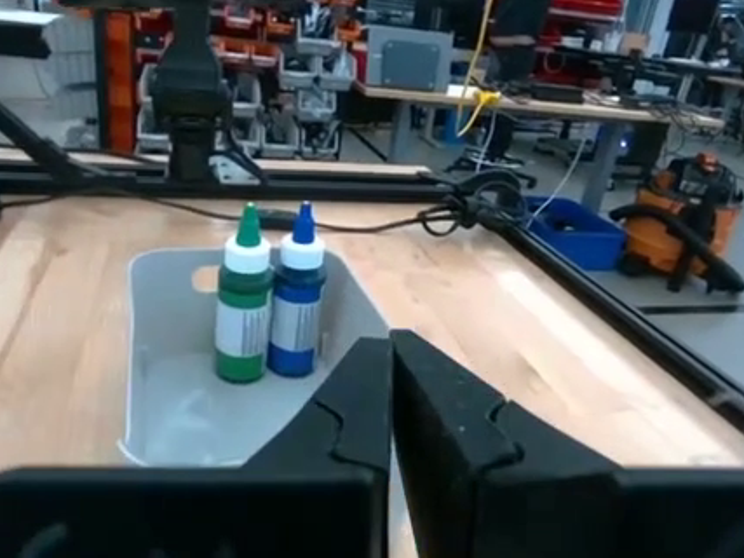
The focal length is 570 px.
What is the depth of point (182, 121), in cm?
66.3
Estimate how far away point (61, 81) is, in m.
2.468
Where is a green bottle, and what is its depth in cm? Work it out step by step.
Position in the image: (239, 316)
Endpoints: (238, 383), (251, 202)
Span in pixels = sqrt((251 - 238)^2 + (383 - 202)^2) = 181 px
Real span ≈ 11.8 cm
Depth = focal length * real span / span in pixels = 570 * 11.8 / 181 = 37.2 cm
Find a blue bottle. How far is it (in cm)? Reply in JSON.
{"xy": [295, 314], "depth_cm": 35.9}
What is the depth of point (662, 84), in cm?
343.6
